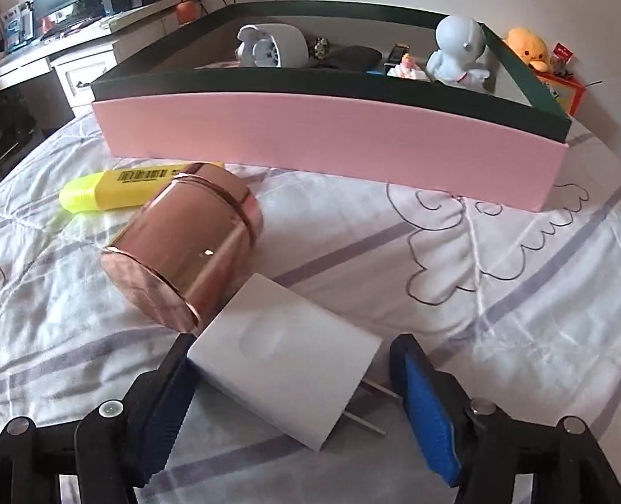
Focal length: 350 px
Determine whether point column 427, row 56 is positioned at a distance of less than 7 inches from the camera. no
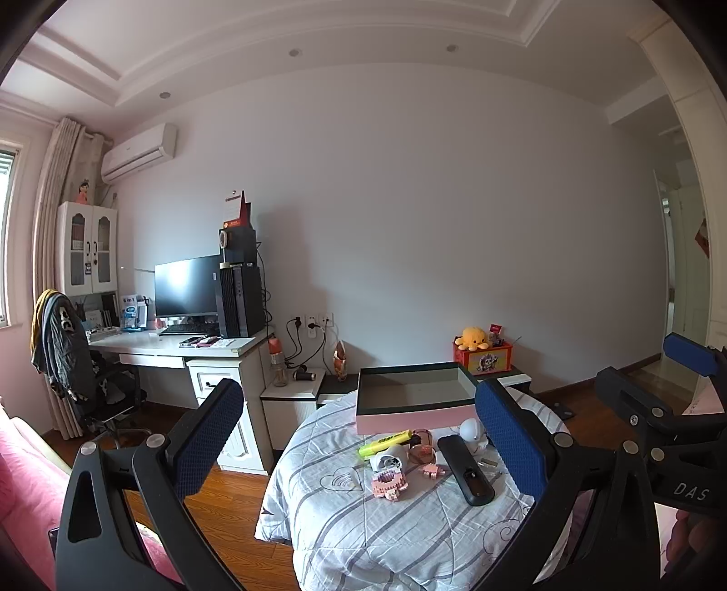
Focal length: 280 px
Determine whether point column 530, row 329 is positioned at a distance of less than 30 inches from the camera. no
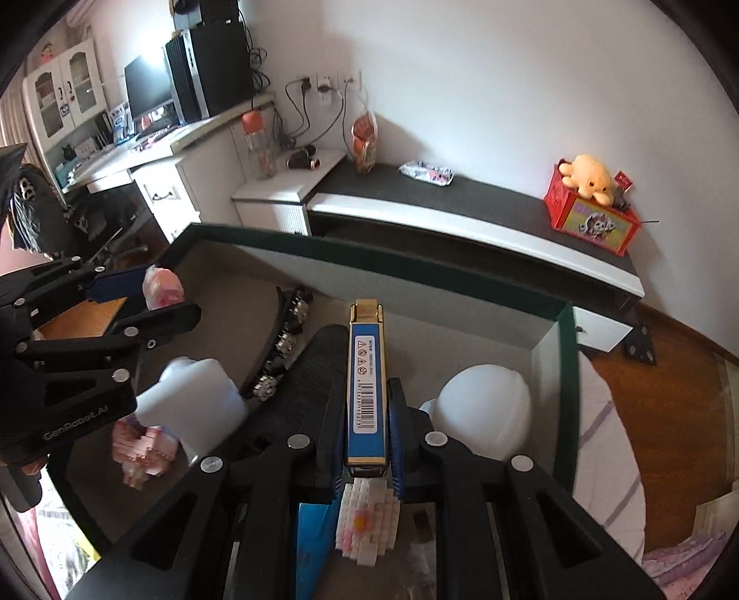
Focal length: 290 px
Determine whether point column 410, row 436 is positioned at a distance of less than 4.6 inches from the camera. yes
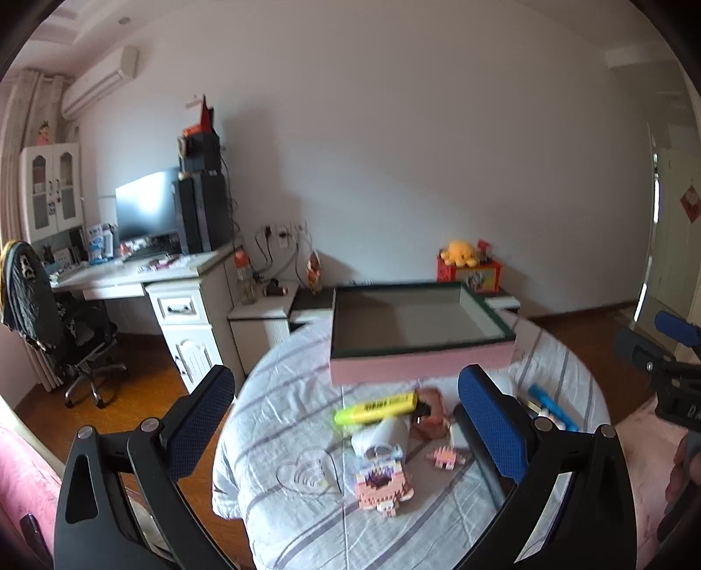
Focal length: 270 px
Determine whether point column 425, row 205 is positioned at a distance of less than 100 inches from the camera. yes
